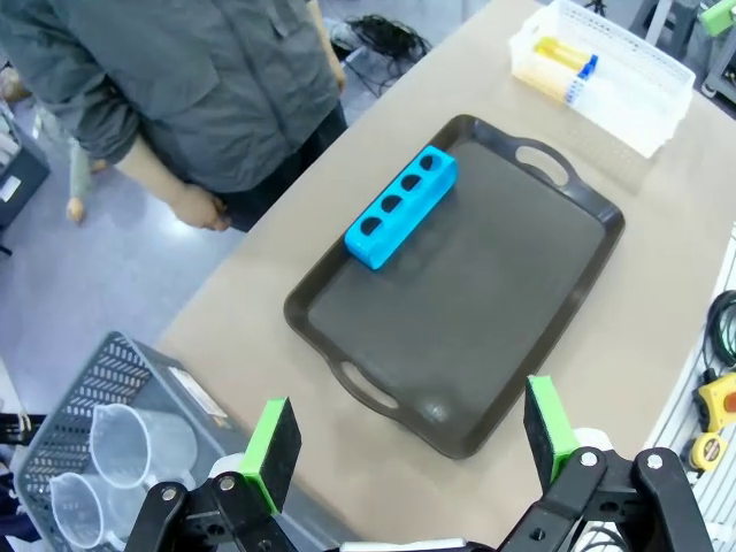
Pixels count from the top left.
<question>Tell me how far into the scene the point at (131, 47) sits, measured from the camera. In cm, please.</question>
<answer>41.9</answer>
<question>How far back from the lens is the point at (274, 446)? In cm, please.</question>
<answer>11.4</answer>
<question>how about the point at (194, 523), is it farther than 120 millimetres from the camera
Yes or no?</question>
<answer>no</answer>
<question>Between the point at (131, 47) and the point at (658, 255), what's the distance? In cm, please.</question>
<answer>76.8</answer>
